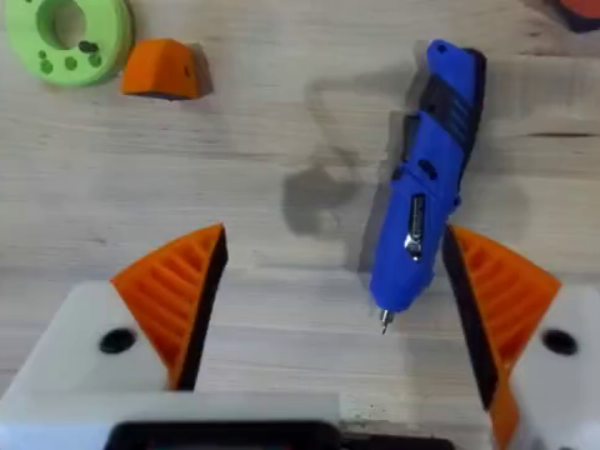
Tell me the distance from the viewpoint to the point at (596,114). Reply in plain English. In camera coordinates, the point at (596,114) has a depth of 33.7 cm.
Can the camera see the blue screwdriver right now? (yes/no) yes
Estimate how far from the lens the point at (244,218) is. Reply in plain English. The point at (244,218) lies at roughly 38.6 cm from the camera.
